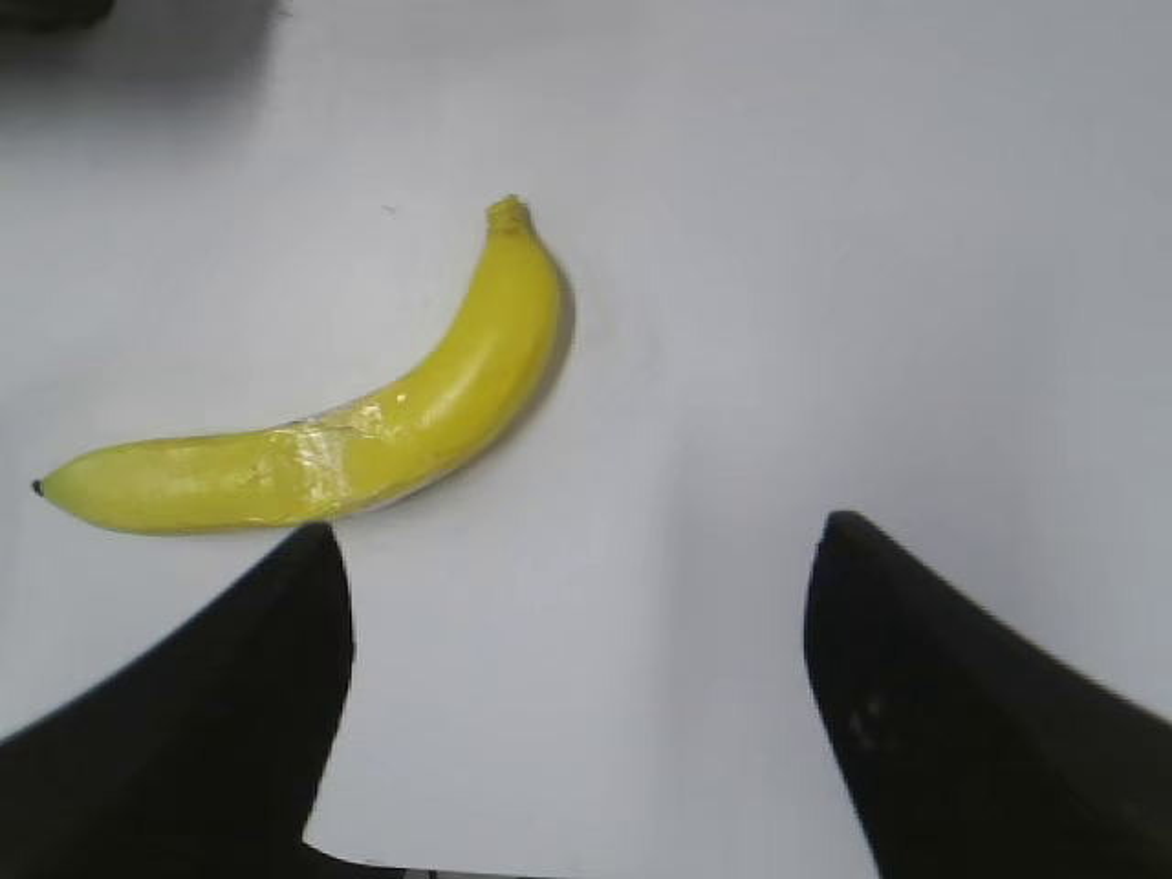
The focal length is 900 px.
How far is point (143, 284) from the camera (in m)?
0.309
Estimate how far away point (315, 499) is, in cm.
28.3
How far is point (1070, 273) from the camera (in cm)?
29.4
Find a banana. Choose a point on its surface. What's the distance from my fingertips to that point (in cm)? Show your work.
Where the fingertips would meet: pixel (581, 594), depth ≈ 12.1 cm
Banana: pixel (347, 411), depth ≈ 28.3 cm
Forward = object depth - fingertip depth = 28.3 - 12.1 = 16.2 cm
Right of the fingertips ≈ -7.5 cm
Down from the fingertips ≈ -2.4 cm
Straight-line distance = √(forward² + right² + down²) = √(16.2² + (-7.5)² + (-2.4)²) = 18.0 cm
